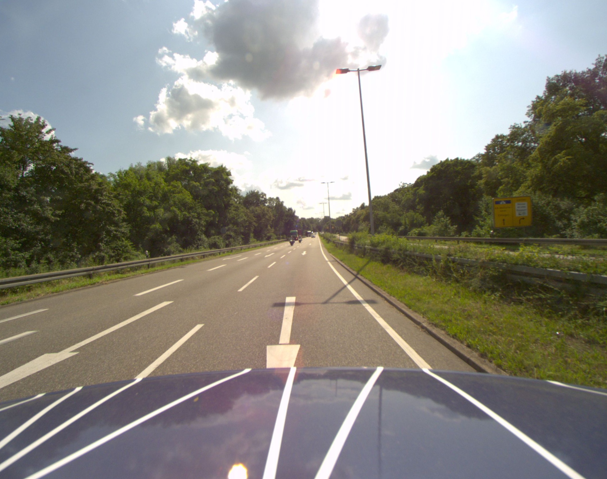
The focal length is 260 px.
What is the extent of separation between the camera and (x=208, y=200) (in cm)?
3516

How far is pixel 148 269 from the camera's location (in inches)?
588

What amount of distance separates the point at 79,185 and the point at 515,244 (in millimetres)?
30034

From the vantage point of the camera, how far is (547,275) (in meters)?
4.24

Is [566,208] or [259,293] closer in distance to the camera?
[259,293]

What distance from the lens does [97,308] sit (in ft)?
22.7

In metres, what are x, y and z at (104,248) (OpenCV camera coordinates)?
(-12.82, 0.58, 15.94)

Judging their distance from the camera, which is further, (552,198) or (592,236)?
(552,198)

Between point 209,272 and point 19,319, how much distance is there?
7.74m

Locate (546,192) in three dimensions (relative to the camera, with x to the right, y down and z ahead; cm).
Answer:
(2096, -403, 2308)

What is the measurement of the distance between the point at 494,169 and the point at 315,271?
136 feet

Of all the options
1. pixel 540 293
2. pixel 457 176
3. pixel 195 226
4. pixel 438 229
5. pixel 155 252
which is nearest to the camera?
pixel 540 293

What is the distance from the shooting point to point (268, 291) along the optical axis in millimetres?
7978

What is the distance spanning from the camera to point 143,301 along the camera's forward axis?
7.45 meters

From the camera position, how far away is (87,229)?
595 inches

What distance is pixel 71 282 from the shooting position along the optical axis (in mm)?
10661

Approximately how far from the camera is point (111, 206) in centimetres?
1534

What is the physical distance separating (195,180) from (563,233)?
125ft

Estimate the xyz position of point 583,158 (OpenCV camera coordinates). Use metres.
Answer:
(22.96, -6.69, 22.03)

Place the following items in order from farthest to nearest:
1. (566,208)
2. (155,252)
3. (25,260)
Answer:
1. (155,252)
2. (566,208)
3. (25,260)

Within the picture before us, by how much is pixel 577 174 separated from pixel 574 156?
1486 millimetres

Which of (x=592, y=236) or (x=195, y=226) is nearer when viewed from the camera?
(x=592, y=236)

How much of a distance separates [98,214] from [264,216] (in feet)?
152
